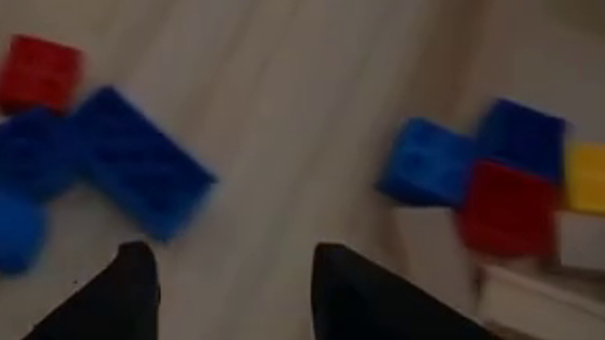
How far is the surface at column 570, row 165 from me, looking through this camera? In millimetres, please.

319 mm

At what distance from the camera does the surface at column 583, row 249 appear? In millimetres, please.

308 mm

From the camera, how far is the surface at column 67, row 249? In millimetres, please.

270 mm

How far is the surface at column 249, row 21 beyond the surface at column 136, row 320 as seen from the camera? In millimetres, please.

259 mm

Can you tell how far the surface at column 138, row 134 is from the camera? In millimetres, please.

274 mm

